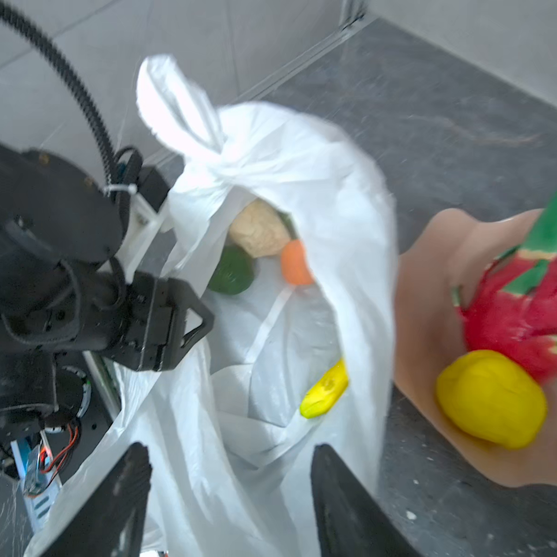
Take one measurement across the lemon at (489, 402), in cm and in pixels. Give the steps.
Real size ≈ 6.9 cm
Opposite edges: (468, 434), (516, 363)
Apparent size = √((516 - 468)² + (434 - 363)²) = 86 px
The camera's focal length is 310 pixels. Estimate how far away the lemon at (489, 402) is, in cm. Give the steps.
Distance = focal length × real size / apparent size = 310 × 6.9 / 86 = 24.9 cm
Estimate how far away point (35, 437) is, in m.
0.36
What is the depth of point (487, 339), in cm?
29.8
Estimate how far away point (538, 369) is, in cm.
27.2
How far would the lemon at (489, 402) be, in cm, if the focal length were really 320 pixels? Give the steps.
Distance = focal length × real size / apparent size = 320 × 6.9 / 86 = 25.7 cm
